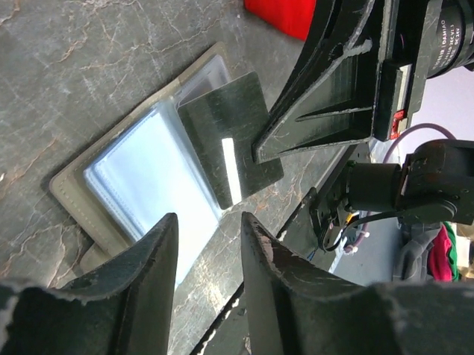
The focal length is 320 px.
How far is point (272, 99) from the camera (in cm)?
29.7
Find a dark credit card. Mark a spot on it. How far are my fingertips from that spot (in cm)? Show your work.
Where the fingertips would meet: pixel (208, 220), depth ≈ 14.9 cm
Dark credit card: pixel (231, 138), depth ≈ 20.8 cm
Ahead = object depth - fingertip depth = 20.8 - 14.9 = 5.9 cm
Right of the fingertips ≈ 1.4 cm
Down from the fingertips ≈ -4.5 cm
Total distance = sqrt(ahead^2 + right^2 + down^2) = sqrt(5.9^2 + 1.4^2 + (-4.5)^2) = 7.6 cm
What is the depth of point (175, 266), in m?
0.124
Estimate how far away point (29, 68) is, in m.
0.144
